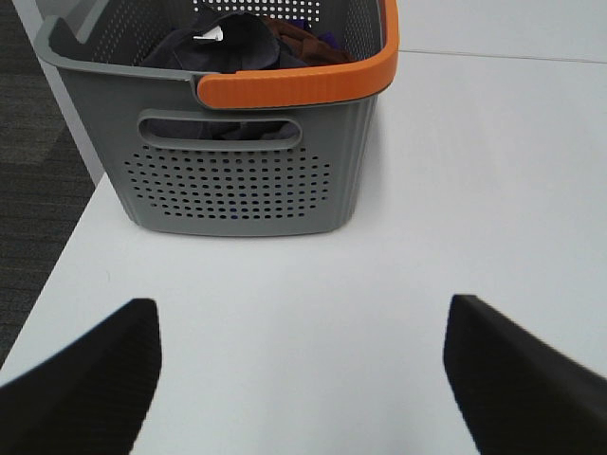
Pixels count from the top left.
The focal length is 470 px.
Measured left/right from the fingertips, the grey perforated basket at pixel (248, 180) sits 4.1 centimeters left.
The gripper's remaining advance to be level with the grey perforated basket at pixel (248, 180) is 27.1 centimeters.
